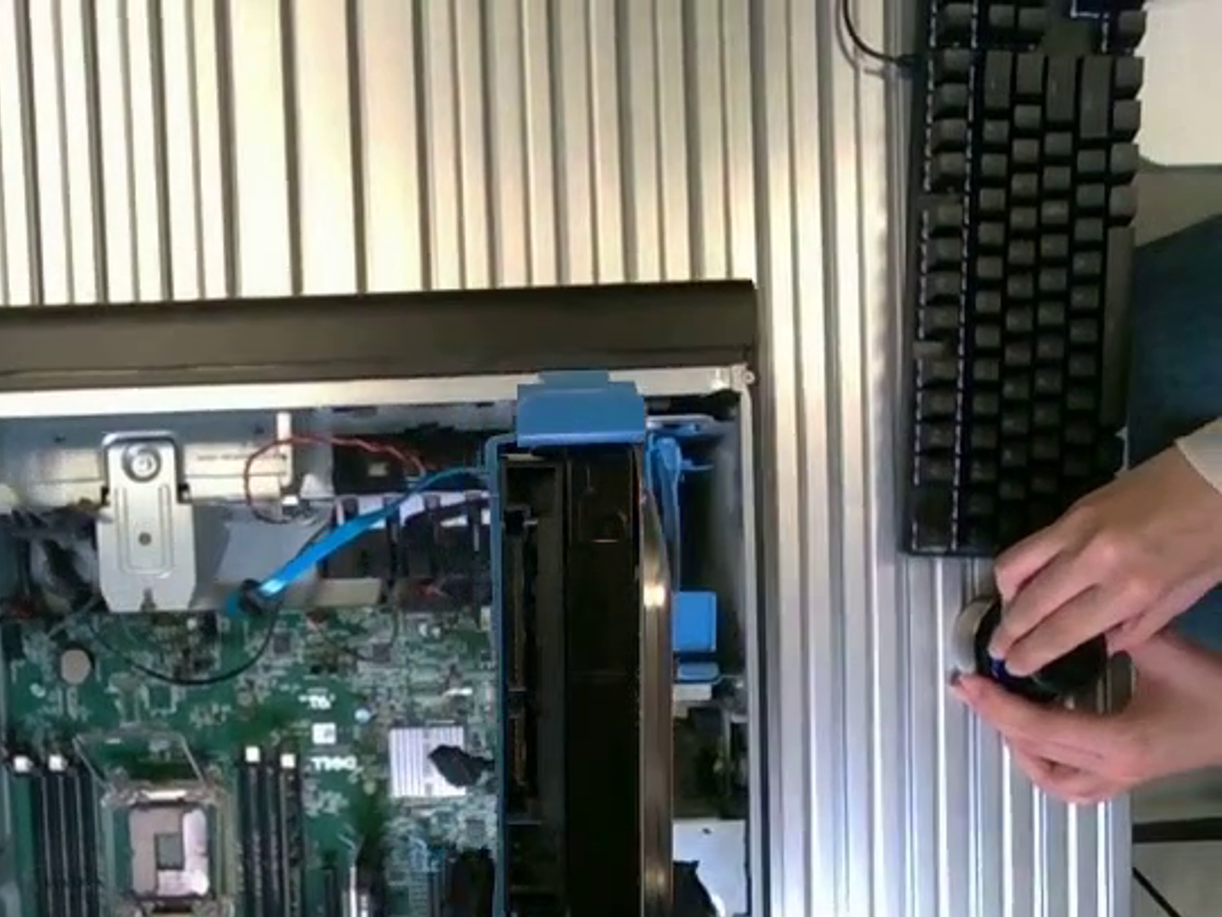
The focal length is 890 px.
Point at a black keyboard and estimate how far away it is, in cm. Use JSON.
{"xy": [1028, 111], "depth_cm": 50.0}
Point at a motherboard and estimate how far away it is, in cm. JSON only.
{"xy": [245, 784], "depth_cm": 52.4}
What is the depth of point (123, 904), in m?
0.530
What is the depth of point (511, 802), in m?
0.119
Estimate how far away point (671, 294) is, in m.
0.371
